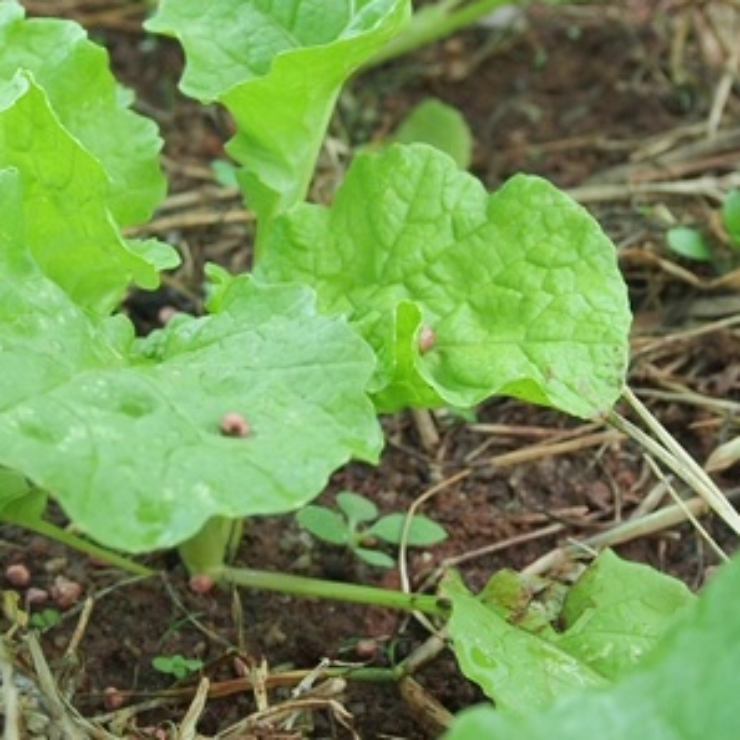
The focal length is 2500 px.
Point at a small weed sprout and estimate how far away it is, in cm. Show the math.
Pixel: (367, 526)
Opposite edges: (297, 517), (444, 539)
Apparent size = √((444 − 297)² + (539 − 517)²) = 149 px
Real size ≈ 3.2 cm
Depth = focal length × real size ÷ apparent size = 2500 × 3.2 ÷ 149 = 53.7 cm
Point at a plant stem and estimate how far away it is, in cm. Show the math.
Pixel: (330, 589)
Opposite edges: (210, 571), (447, 606)
Apparent size = √((447 − 210)² + (606 − 571)²) = 240 px
Real size ≈ 5.0 cm
Depth = focal length × real size ÷ apparent size = 2500 × 5.0 ÷ 240 = 52.1 cm
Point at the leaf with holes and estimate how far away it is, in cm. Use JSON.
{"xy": [80, 372], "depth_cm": 45.7}
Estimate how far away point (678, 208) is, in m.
0.641
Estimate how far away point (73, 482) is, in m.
0.425
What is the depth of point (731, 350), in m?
0.592
